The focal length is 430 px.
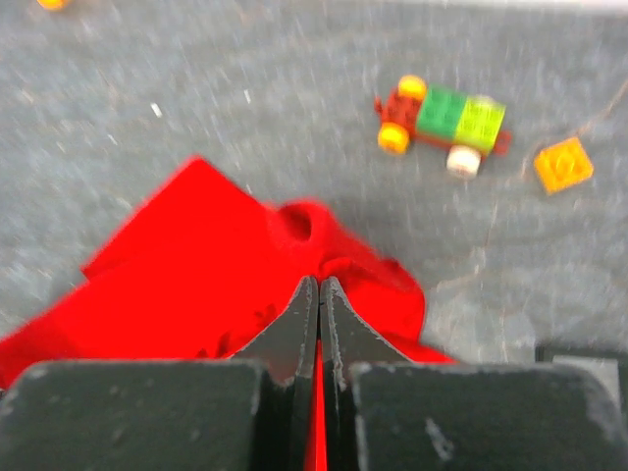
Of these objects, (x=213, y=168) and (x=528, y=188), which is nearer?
(x=528, y=188)

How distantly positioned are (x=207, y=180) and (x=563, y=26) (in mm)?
364

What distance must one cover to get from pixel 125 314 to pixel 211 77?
9.74 inches

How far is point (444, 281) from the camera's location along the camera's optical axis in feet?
1.19

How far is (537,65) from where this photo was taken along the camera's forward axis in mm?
383

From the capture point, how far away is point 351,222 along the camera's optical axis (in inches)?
15.12

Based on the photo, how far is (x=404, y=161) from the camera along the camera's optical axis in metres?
0.39

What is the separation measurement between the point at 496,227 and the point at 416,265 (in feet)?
0.25

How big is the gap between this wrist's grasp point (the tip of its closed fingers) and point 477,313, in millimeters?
248

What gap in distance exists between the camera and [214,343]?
361 millimetres

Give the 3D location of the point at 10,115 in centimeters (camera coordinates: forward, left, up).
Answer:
(46.9, 33.2, 13.2)

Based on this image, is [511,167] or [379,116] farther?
[379,116]

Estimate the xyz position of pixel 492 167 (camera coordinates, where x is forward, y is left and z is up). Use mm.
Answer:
(372, -158, 61)

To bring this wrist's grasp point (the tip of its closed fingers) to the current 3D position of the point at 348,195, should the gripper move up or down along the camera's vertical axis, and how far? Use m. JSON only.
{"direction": "up", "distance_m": 0.054}

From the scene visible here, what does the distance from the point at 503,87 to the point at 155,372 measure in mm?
423

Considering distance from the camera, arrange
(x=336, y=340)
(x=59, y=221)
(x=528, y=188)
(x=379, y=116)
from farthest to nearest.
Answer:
(x=59, y=221) > (x=379, y=116) > (x=528, y=188) > (x=336, y=340)

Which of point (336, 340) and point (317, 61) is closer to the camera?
point (336, 340)

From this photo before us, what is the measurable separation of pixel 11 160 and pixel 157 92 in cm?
17.6

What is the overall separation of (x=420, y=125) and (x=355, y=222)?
100mm

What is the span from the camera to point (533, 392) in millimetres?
32

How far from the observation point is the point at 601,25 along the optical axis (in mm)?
380

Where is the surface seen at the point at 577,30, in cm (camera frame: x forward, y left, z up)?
(38.2, -24.3, 18.9)

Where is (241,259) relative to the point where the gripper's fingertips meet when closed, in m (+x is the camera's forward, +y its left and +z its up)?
(0.226, 0.065, -0.004)

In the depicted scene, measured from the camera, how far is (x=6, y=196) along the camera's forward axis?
451 mm

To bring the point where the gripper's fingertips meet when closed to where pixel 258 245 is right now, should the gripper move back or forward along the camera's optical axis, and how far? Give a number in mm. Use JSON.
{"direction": "forward", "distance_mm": 224}

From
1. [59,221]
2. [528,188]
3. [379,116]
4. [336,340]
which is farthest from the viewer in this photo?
[59,221]

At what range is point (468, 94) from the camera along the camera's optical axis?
1.274 feet
